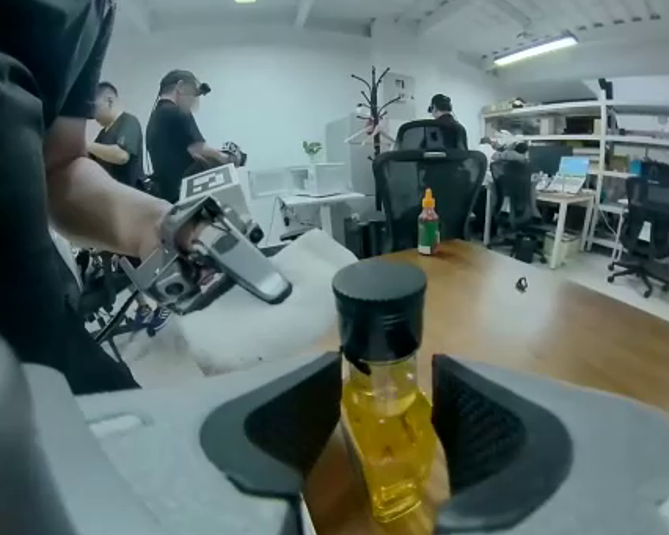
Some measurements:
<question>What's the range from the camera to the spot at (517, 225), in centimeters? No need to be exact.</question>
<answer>About 199 cm</answer>
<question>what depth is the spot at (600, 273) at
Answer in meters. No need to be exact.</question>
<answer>About 1.48 m</answer>
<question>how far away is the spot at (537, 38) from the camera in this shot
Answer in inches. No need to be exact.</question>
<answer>About 62 in</answer>
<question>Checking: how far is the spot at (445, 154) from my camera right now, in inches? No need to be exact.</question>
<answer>About 33 in</answer>
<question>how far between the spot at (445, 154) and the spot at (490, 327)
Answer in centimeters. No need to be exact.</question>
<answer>About 79 cm</answer>
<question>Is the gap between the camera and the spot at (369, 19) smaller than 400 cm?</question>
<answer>Yes</answer>
